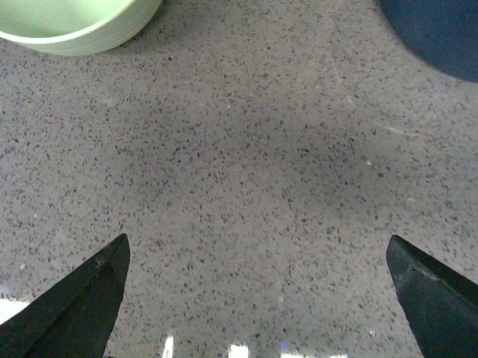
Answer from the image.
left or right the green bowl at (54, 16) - Left.
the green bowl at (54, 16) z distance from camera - 9 in.
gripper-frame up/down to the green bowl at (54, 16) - 2 in up.
